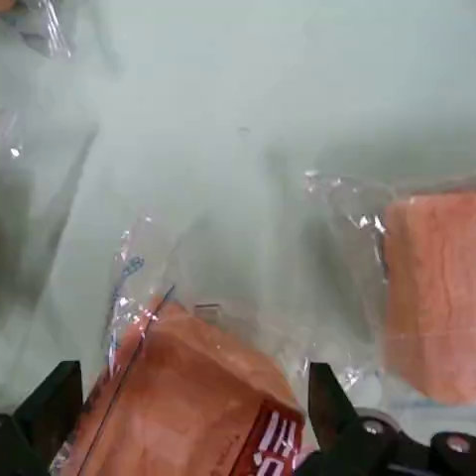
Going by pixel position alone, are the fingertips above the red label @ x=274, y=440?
Yes.
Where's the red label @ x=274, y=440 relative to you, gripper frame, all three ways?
Right 1.0 inches, down 0.3 inches, back 1.4 inches.
